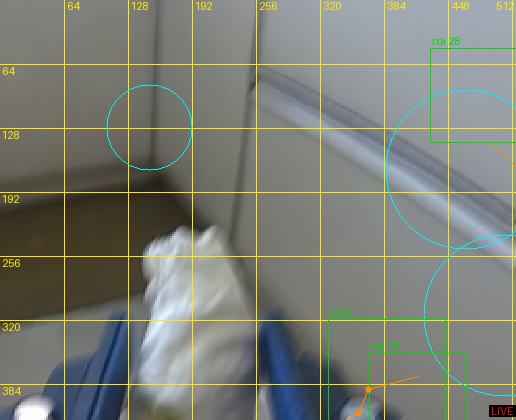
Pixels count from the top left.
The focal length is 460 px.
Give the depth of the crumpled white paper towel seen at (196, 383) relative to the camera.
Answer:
3.9 inches
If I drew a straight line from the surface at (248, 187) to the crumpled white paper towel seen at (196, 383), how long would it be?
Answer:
25.6 inches
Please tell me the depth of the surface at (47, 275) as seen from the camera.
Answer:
31.8 inches
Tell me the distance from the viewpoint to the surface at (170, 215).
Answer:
40.6 inches
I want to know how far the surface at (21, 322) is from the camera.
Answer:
27.5 inches
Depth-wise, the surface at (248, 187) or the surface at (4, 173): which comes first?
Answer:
the surface at (248, 187)
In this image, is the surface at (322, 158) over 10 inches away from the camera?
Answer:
yep
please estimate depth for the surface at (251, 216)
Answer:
29.8 inches
